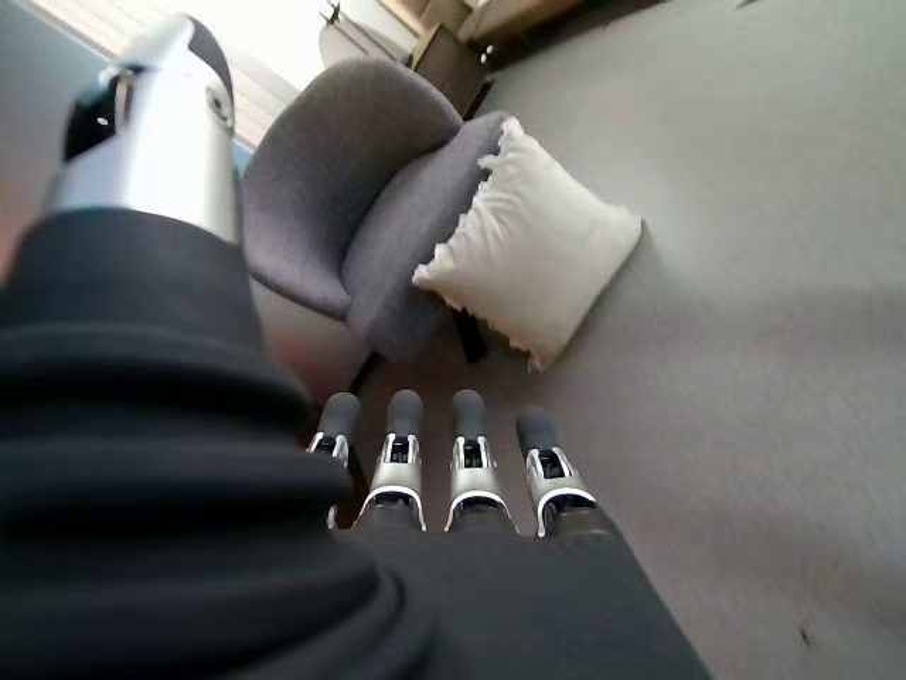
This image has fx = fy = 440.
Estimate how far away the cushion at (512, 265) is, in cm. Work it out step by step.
Real span ≈ 37.3 cm
Edge pixels: (477, 316), (573, 179)
Apparent span = √((573 - 477)² + (316 - 179)²) = 167 px
Distance from the camera = focal length × real span / apparent span = 440 × 37.3 / 167 = 98.3 cm
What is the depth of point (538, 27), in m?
2.16
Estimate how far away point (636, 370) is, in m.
0.93
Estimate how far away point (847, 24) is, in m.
0.95
